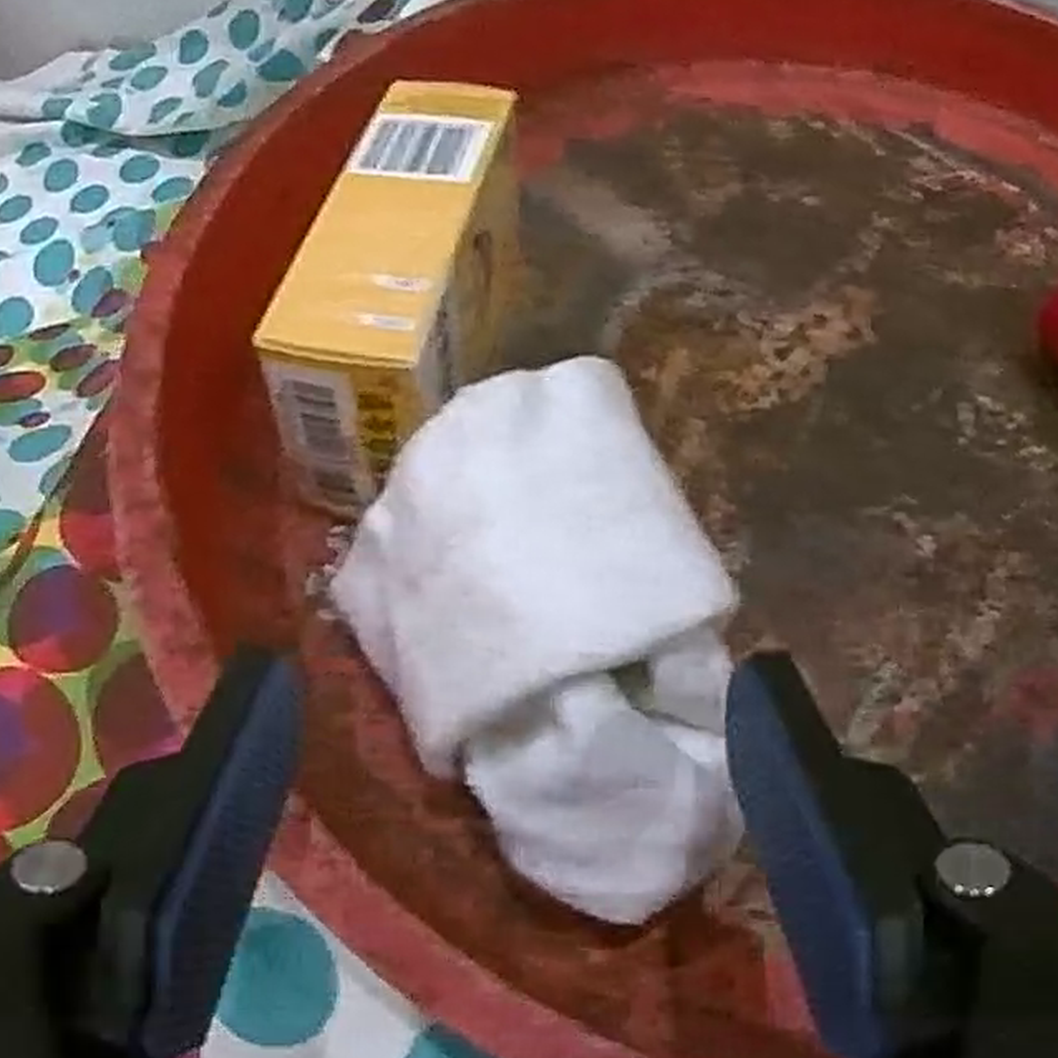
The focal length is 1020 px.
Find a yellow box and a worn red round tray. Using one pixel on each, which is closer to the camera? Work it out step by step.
Yellow box: pixel (392, 304), depth: about 17.8 cm
Worn red round tray: pixel (806, 191), depth: about 27.9 cm
Comparison: 17.8 < 27.9
Closer: yellow box
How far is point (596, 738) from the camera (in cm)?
13.7
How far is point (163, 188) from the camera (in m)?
0.523
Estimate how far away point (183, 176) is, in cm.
52.9
